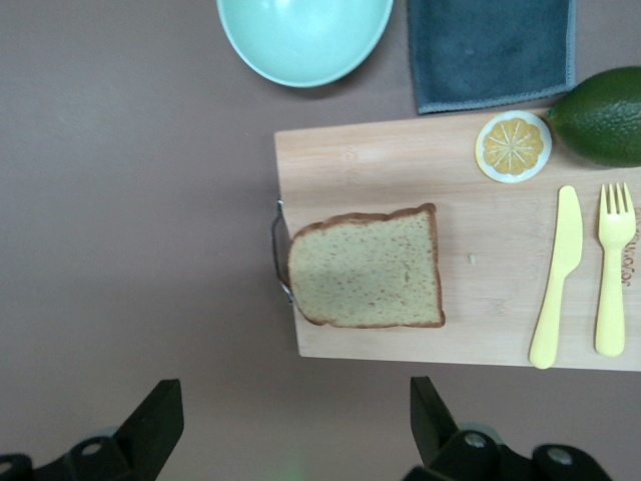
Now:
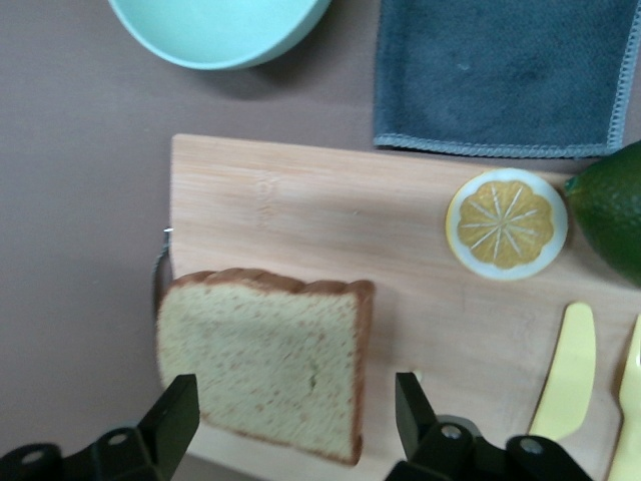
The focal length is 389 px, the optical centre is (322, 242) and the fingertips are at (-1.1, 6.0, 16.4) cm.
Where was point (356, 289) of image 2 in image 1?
[426, 208]
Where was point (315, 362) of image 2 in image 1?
[407, 262]
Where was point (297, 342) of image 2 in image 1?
[392, 252]
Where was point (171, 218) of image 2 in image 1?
[281, 192]
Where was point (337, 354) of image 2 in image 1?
[420, 254]
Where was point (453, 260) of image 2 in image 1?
[483, 176]
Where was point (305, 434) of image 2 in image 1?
[407, 313]
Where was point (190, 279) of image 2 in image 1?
[309, 229]
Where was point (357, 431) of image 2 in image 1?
[440, 303]
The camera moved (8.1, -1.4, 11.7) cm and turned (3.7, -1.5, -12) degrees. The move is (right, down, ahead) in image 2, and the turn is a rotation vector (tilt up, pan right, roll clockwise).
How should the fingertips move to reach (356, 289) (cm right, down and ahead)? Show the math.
Match in image 1: (426, 208)
Lens distortion: small
Without the rotation = (426, 208) rotated by (-3.7, 1.5, 12) degrees = (439, 256)
Disparity in x = 439 − 356 = 83 px
Pixels from centre = 439 − 322 = 117 px
Depth = (focal length × move right − pixels from centre × move ahead) ÷ disparity = (389 × 8.1 − 117 × 11.7) ÷ 83 = (3150.9 − 1368.9) ÷ 83 = 1782 ÷ 83 = 21.5 cm
Right of the camera = (x − centre x) × depth ÷ focal length = (356 − 322) × 21.5 ÷ 389 = 1.9 cm
Down from the camera = (y − centre y) × depth ÷ focal length = (289 − 242) × 21.5 ÷ 389 = 2.6 cm
Offset = (right, down, depth) − fingertips = (1.9, 2.6, 21.5) − (-1.1, 6.0, 16.4) = (3.0, -3.4, 5.1) cm
Between the fingers? no
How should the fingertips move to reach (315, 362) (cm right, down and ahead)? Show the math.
Match in image 1: (407, 262)
Lens distortion: small
Without the rotation = (407, 262) rotated by (-3.7, 1.5, 12) degrees = (410, 306)
Disparity in x = 410 − 315 = 95 px
Pixels from centre = 410 − 322 = 88 px
Depth = (focal length × move right − pixels from centre × move ahead) ÷ disparity = (389 × 8.1 − 88 × 11.7) ÷ 95 = (3150.9 − 1029.6) ÷ 95 = 2121.3 ÷ 95 = 22.3 cm
Right of the camera = (x − centre x) × depth ÷ focal length = (315 − 322) × 22.3 ÷ 389 = -0.4 cm
Down from the camera = (y − centre y) × depth ÷ focal length = (362 − 242) × 22.3 ÷ 389 = 6.9 cm
Offset = (right, down, depth) − fingertips = (-0.4, 6.9, 22.3) − (-1.1, 6.0, 16.4) = (0.7, 0.9, 5.9) cm
Between the fingers? no
